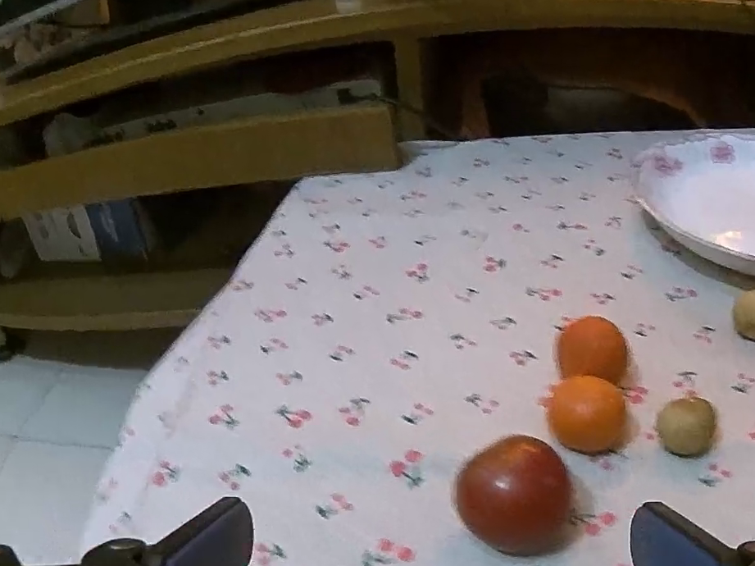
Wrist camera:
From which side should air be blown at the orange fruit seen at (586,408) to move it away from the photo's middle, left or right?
left
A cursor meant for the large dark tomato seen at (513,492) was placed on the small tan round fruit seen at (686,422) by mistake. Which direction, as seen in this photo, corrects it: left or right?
left
